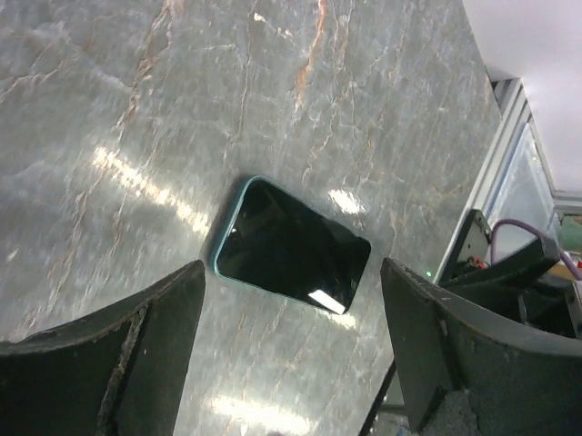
How far must you still advance to be level with the phone in cm?
approx. 6.3 cm
Sideways adjustment for the phone in cm?
left by 1.0 cm
